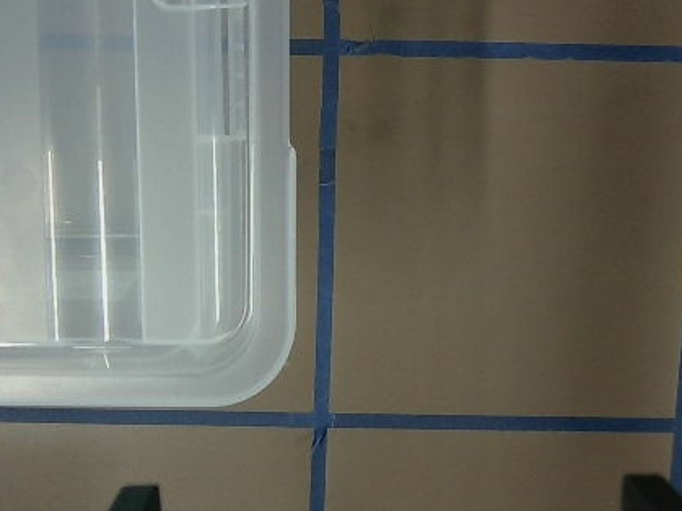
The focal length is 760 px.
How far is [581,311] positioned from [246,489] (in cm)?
24.9

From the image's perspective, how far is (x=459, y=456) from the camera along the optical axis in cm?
50.9

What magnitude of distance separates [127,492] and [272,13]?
0.716 feet

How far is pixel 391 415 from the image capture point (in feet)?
1.653

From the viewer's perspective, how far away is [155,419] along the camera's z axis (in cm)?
50.0

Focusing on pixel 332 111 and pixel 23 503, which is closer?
pixel 332 111

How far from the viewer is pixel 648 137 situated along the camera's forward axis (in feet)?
1.566

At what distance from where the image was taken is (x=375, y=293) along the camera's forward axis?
48.9cm

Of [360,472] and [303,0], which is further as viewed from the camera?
[360,472]

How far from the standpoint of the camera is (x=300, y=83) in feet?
1.527

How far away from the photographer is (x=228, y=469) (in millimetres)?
507

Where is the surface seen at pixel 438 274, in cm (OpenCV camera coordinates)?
(6.3, 1.2, 48.9)

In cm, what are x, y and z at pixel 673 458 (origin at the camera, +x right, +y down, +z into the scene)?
(22.1, 13.5, 51.4)

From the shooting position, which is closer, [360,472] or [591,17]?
[591,17]

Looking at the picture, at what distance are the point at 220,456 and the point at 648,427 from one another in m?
0.284

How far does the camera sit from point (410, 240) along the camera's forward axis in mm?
484

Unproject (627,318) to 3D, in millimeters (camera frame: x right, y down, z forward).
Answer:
(186, 41, 497)

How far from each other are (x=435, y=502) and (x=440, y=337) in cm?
11.3

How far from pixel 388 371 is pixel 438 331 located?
4.2 centimetres

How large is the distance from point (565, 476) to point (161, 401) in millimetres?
316

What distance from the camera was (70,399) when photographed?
1.009ft
